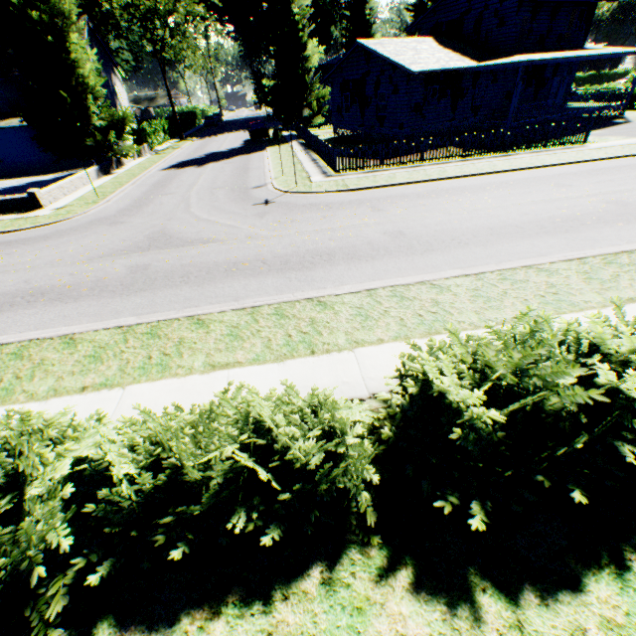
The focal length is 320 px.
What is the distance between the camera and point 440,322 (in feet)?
20.4

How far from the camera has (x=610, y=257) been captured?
7.74m

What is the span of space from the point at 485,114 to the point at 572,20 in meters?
10.6

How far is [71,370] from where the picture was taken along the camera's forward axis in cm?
594

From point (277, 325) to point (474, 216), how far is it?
8.49 m

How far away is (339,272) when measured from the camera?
27.7ft

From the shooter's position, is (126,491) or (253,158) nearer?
(126,491)

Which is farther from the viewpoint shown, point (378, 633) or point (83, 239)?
point (83, 239)

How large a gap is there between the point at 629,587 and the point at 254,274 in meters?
8.28

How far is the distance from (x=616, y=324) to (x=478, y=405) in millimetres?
2327

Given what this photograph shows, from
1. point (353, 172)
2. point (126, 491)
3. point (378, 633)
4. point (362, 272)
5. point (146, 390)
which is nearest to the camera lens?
point (378, 633)

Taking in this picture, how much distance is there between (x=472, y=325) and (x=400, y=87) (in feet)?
76.8

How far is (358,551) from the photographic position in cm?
337

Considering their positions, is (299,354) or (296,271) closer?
(299,354)

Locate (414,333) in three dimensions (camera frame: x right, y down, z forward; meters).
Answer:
(1.83, 0.29, 6.02)

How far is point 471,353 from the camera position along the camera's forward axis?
3947 mm

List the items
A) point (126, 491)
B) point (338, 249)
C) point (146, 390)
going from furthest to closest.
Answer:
point (338, 249) → point (146, 390) → point (126, 491)

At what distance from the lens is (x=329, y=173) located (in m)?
17.9

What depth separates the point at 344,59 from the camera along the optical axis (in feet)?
84.9

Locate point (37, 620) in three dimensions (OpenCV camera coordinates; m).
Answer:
(-2.64, 2.85, 2.99)

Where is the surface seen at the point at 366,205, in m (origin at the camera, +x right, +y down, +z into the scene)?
(1.97, -4.60, 12.97)

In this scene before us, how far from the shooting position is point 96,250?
11.1m

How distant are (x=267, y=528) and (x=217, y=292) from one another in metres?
5.90
